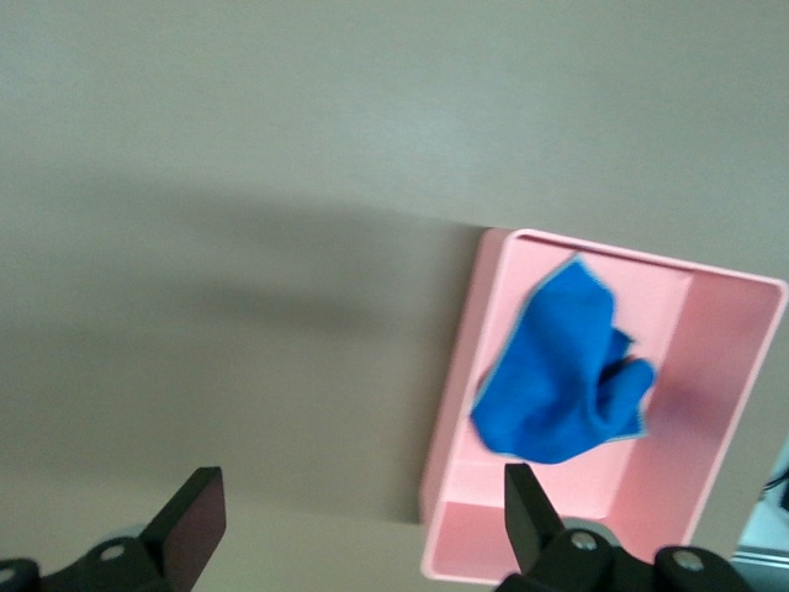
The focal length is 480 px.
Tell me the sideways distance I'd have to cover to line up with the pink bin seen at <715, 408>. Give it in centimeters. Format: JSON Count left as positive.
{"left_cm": -30.4}
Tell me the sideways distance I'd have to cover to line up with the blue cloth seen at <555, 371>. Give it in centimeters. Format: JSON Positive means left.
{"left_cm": -16.4}
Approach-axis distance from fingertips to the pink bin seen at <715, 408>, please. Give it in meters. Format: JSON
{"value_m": 0.259}
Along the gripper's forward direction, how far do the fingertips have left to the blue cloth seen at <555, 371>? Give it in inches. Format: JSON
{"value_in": 11.2}
